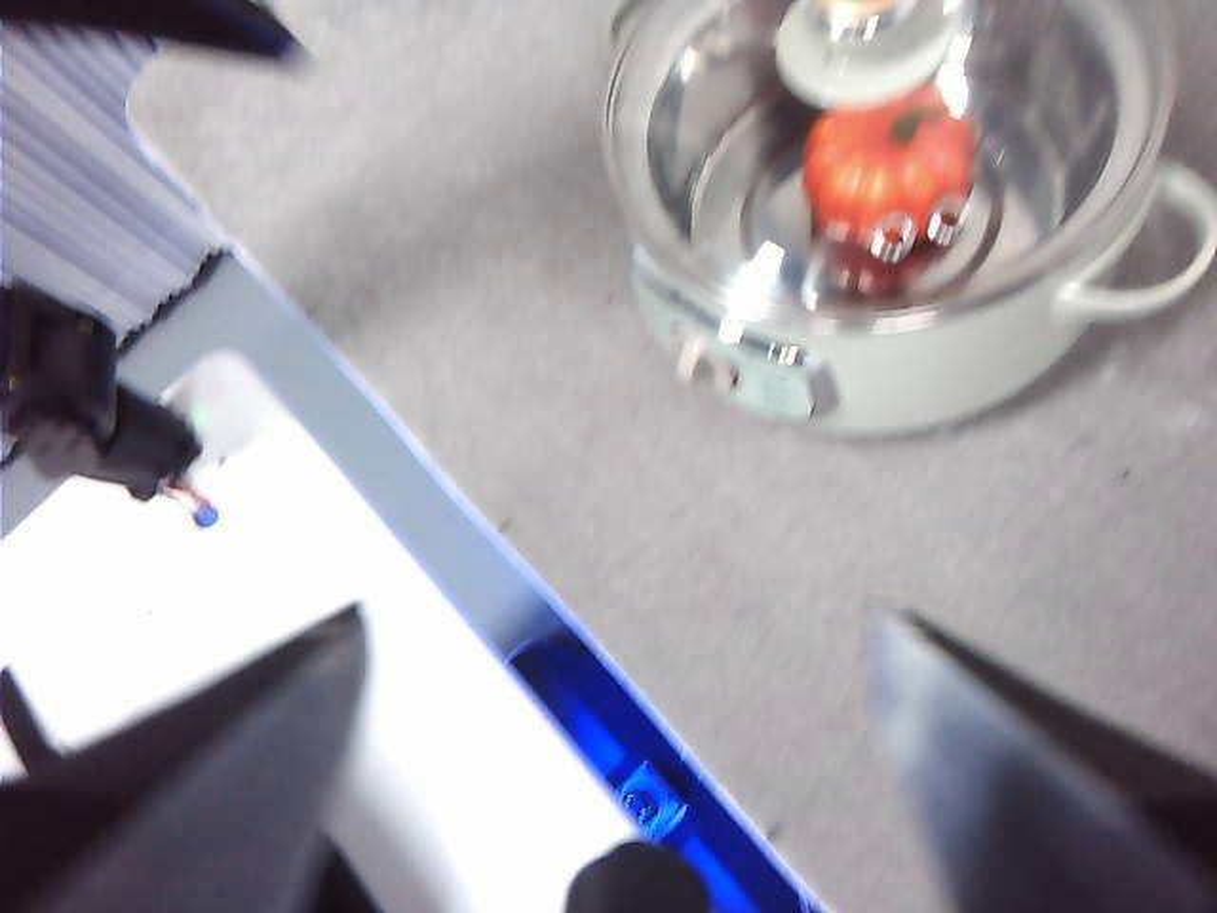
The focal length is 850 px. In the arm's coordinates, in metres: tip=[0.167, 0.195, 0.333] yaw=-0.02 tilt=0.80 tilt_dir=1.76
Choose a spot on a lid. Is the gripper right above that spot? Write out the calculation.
Lid: pixel (1065, 116)
Where the gripper would land: (755, 760)
Offset right in the picture ≈ 0.170 m
Offset up in the picture ≈ 0.286 m
Picture right, in the arm's axes = (cos(yaw), sin(yaw)) = (cos(-0.02), sin(-0.02)) = (1.000, -0.020)
Picture up, in the arm's axes = (-sin(yaw), cos(yaw)) = (0.020, 1.000)
Move = offset right · picture right + offset up · picture up = 0.170 · (1.000, -0.020) + 0.286 · (0.020, 1.000) = (0.176, 0.283) m
Target = tip + move = (0.167, 0.195) + (0.176, 0.283) = (0.343, 0.478) m
Distance to move = √(0.176² + 0.283²) = 0.333 m
Lined up (within 0.02 m)? 0.333 ≥ 0.02, so no
